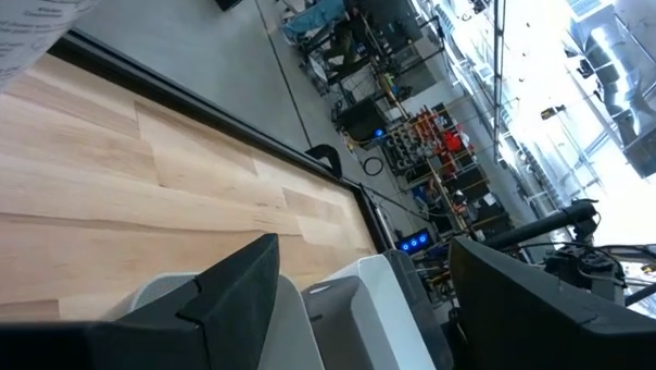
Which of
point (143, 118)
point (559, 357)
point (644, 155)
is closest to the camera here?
point (559, 357)

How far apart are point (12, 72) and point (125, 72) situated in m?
0.225

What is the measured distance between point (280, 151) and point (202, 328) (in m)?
0.474

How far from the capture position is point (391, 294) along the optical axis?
1.607 feet

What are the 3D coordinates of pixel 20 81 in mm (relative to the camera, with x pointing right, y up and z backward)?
(-198, 67, -228)

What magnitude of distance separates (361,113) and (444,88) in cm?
106.0

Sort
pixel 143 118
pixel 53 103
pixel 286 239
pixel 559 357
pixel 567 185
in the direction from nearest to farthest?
pixel 559 357 → pixel 53 103 → pixel 143 118 → pixel 286 239 → pixel 567 185

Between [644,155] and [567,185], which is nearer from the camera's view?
[644,155]

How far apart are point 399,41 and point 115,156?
3584 mm

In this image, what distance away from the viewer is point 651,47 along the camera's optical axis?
2538 mm

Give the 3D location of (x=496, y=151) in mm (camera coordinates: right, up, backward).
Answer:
(1888, 370, -3890)

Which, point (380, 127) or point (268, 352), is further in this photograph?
point (380, 127)

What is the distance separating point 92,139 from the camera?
25.6 cm

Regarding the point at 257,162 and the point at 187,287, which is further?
the point at 257,162

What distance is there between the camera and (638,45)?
8.573 ft

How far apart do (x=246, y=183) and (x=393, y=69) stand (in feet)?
11.650

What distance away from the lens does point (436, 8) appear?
381.8cm

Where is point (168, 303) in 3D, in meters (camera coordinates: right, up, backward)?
(-0.029, -0.022, -0.065)

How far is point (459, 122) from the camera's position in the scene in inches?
154.52

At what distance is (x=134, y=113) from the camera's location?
1.000 feet

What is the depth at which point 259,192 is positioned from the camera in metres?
0.438

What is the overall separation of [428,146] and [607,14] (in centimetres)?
182.3

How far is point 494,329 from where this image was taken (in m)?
0.080
